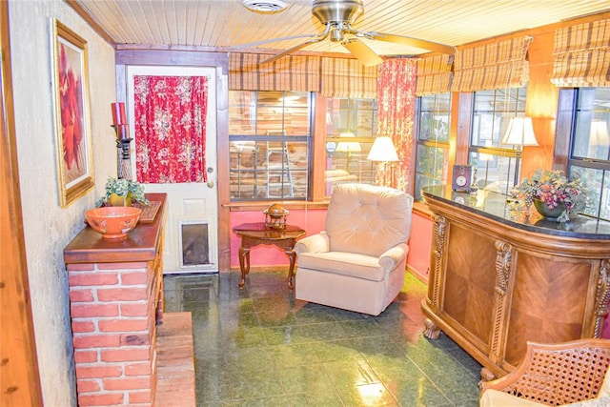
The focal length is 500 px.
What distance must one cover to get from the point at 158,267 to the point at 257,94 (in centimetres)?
256

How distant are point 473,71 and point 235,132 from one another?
92.6 inches

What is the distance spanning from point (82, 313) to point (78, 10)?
5.78ft

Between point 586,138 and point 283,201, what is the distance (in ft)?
9.66

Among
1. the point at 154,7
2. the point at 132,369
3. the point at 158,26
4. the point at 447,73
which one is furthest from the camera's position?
the point at 447,73

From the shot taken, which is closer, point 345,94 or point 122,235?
point 122,235

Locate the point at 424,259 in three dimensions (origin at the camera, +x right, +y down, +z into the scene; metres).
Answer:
(1.21, 0.57, 5.05)

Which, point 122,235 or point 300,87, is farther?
point 300,87

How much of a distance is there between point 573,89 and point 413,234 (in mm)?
2286

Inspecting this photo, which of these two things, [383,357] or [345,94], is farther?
[345,94]

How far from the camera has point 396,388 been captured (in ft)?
10.1

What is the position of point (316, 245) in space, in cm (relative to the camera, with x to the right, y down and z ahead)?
(10, 37, 439)

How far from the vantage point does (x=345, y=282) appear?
13.4 feet

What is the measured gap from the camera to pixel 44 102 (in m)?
2.11

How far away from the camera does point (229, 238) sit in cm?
521

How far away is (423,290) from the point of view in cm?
482

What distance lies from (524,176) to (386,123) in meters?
1.75

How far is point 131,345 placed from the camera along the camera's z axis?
2.21 meters

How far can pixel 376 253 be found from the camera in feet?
14.4

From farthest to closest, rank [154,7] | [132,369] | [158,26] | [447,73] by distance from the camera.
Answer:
[447,73]
[158,26]
[154,7]
[132,369]

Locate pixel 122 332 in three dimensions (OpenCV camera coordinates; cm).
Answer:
(-80, 57, 221)

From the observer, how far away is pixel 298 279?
4.27 meters

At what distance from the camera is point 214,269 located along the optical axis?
17.1 ft
